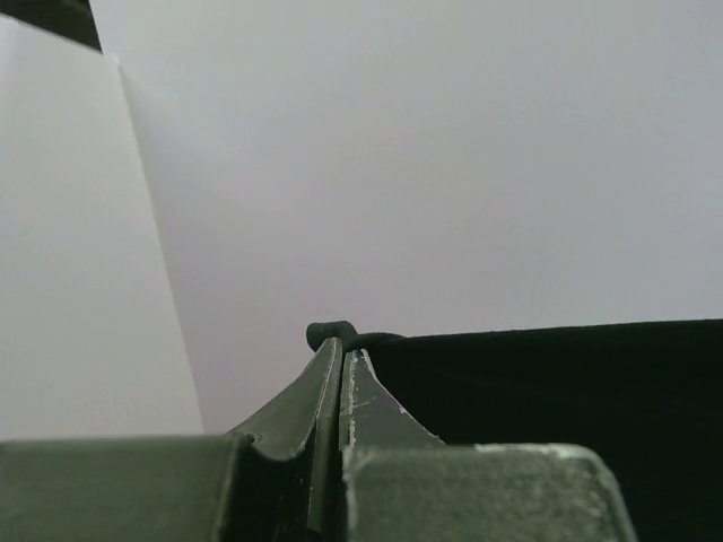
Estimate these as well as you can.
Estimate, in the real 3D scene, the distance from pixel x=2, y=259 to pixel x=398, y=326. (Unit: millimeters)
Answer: 573 mm
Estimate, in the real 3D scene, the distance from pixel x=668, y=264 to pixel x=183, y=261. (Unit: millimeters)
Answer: 817 mm
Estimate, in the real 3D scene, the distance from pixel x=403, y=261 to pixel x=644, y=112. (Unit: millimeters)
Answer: 435 mm
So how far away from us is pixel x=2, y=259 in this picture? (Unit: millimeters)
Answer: 491 mm
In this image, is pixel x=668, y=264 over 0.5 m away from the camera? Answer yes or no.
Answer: yes
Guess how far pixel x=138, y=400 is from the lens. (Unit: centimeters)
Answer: 66.4 cm
